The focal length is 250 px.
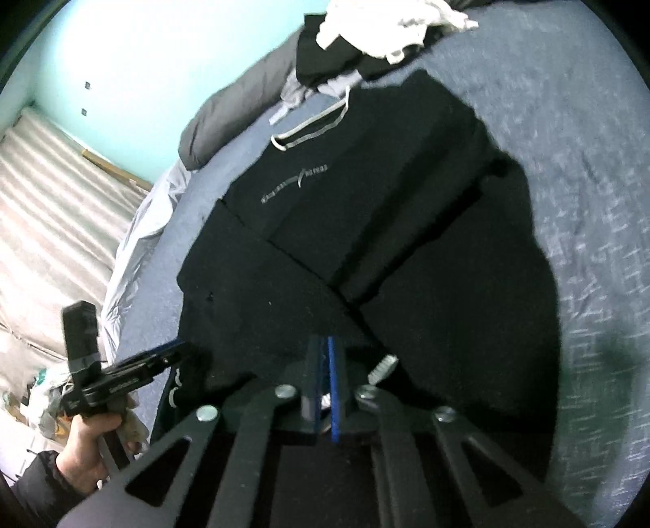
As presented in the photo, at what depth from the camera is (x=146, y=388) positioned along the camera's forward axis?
37.7 cm

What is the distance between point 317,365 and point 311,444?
3.6 centimetres

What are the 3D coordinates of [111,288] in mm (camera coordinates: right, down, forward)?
(-991, 48, 850)

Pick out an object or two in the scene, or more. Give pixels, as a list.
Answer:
- curtain [53, 195]

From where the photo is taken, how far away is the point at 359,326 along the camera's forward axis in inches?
5.81

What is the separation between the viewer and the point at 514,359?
0.289 ft

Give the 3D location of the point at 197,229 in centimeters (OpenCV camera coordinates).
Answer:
(-30.6, -11.7, 54.0)

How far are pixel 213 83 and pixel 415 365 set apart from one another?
1.435 meters

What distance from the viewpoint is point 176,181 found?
45.88 inches

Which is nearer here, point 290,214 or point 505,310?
point 505,310

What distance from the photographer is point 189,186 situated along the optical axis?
1082 millimetres

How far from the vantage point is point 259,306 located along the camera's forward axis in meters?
0.206

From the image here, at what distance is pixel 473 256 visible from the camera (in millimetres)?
123

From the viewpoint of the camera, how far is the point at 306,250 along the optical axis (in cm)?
20.7

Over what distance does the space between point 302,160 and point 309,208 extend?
4.54 inches

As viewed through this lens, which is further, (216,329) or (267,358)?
(216,329)

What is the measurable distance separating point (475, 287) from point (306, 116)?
0.480 m

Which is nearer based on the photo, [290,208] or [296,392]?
[296,392]
